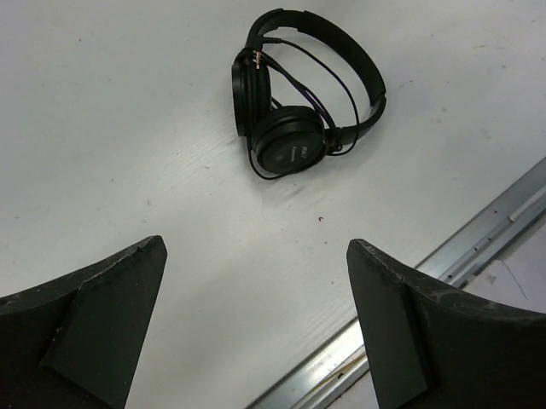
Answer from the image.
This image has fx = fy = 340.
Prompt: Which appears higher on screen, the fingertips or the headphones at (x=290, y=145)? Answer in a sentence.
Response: In the image, the headphones at (x=290, y=145) appears higher than the fingertips.

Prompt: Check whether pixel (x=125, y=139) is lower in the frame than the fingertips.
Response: No.

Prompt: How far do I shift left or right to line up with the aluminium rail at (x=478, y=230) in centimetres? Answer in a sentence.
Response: That's 21.9 centimetres right.

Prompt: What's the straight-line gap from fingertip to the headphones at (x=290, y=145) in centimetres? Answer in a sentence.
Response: I estimate 16.0 centimetres.

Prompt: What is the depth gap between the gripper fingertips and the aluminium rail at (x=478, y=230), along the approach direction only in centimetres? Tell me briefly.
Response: 11.5 centimetres from the fingertips.

